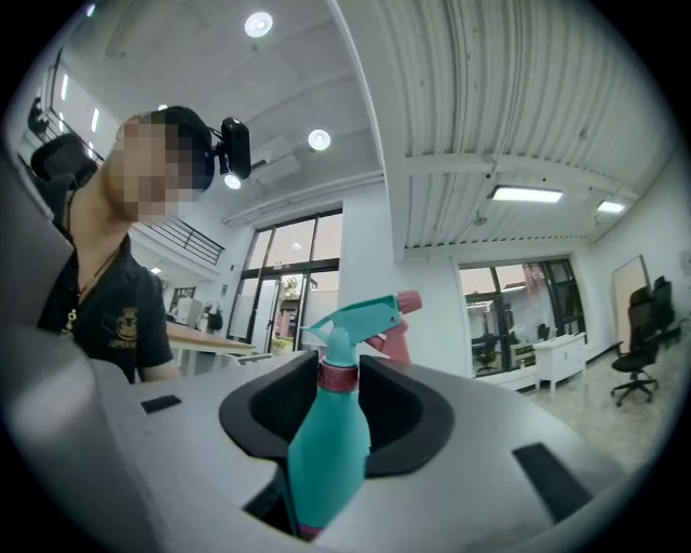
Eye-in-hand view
> Quick sanity check: the point at (470, 201) more than 0.7 m out from the camera? (Y/N)
Y.
> Quick sanity check: the point at (356, 277) more than 1.5 m out from the camera? (Y/N)
Y.
> Quick sanity check: the point at (206, 256) more than 10 m out from the camera? (Y/N)
N.
> Quick sanity check: the point at (231, 301) more than 9 m out from the camera? (Y/N)
N.
